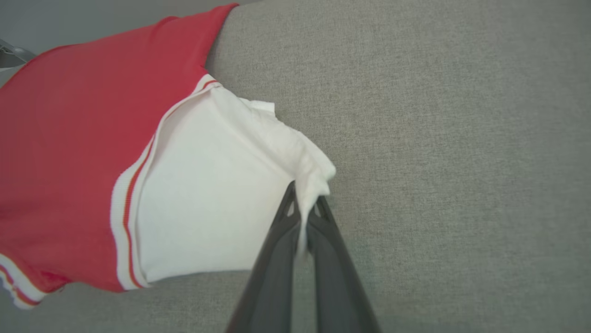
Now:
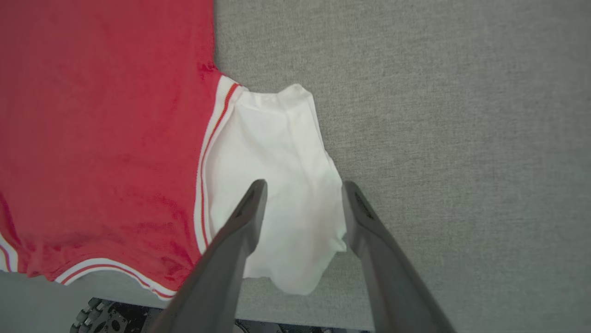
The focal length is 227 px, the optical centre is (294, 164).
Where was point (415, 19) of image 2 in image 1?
[402, 274]
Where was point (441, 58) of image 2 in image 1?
[432, 320]
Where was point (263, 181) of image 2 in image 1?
moved
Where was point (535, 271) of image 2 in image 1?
out of view
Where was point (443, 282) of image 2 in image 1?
out of view
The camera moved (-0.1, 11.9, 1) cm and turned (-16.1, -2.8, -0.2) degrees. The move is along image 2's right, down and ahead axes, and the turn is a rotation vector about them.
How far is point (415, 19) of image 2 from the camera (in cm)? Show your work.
Same point in image 1: (402, 274)
Lens distortion: small
Corrected for the turn = (402, 274) rotated by (16.1, 2.8, 0.2) degrees = (405, 205)
Shift in y = 205 − 19 = 186 px
Pixels from centre = 205 − 164 = 41 px
Depth = (focal length × move down − pixels from centre × move ahead) ÷ shift = (227 × 11.9 − 41 × 1) ÷ 186 = (2701.3 − 41) ÷ 186 = 2660.3 ÷ 186 = 14.3 cm
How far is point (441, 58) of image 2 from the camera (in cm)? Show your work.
Same point in image 1: (432, 320)
Lens distortion: small
Corrected for the turn = (432, 320) rotated by (16.1, 2.8, 0.2) degrees = (427, 243)
Shift in y = 243 − 58 = 185 px
Pixels from centre = 243 − 164 = 79 px
Depth = (focal length × move down − pixels from centre × move ahead) ÷ shift = (227 × 11.9 − 79 × 1) ÷ 185 = (2701.3 − 79) ÷ 185 = 2622.3 ÷ 185 = 14.2 cm
